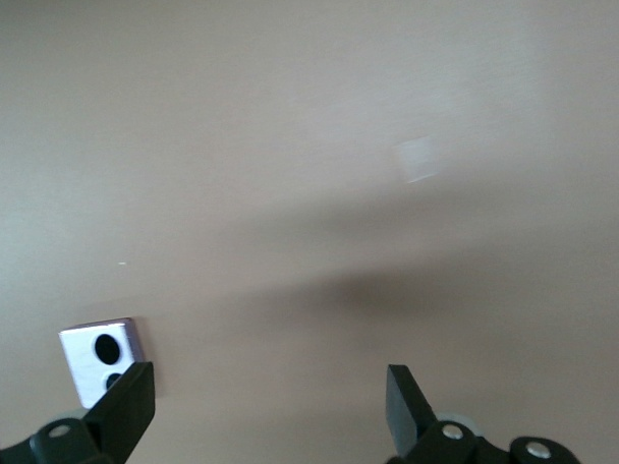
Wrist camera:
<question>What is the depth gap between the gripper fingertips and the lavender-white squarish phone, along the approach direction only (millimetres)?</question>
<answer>About 206 mm</answer>
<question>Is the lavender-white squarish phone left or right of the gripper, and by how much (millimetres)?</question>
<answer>Left: 181 mm</answer>
